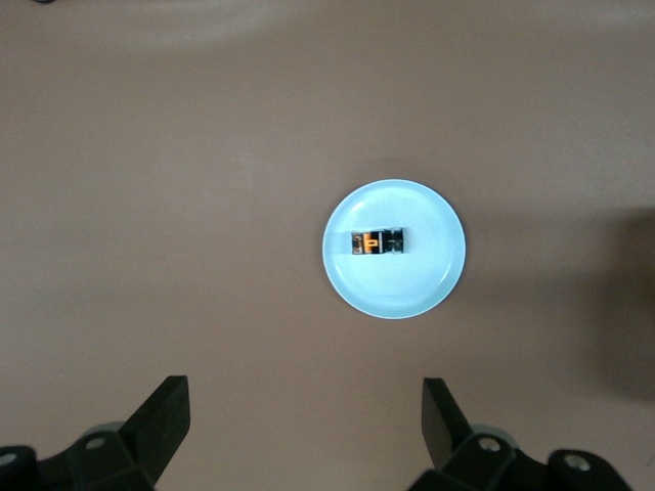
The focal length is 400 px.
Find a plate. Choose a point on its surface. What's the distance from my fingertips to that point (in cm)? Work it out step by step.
Where the fingertips would meet: pixel (305, 399), depth ≈ 16.4 cm
Plate: pixel (387, 285), depth ≈ 54.1 cm
Forward = object depth - fingertip depth = 54.1 - 16.4 = 37.7 cm
Right of the fingertips ≈ 8.7 cm
Down from the fingertips ≈ -1.3 cm
Total distance = √(forward² + right² + down²) = √(37.7² + 8.7² + (-1.3)²) = 38.7 cm
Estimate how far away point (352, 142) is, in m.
0.528
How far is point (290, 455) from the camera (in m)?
0.603
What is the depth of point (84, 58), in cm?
56.5
